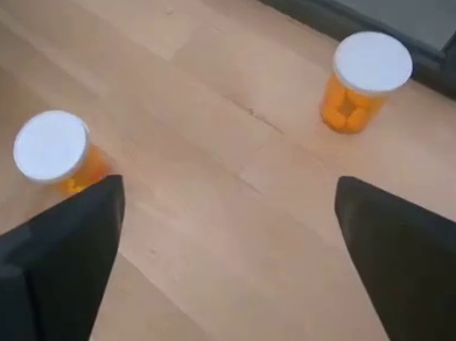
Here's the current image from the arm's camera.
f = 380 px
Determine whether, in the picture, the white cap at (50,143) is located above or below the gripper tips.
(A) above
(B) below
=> (A)
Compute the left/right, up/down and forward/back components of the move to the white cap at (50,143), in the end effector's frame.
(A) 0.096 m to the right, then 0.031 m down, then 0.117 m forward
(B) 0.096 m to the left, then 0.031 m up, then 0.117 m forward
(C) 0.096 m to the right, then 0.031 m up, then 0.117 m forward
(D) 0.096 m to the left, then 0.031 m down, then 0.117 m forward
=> (D)
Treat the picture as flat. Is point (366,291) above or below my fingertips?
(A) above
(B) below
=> (B)
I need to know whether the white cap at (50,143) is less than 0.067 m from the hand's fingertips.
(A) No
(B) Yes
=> (A)
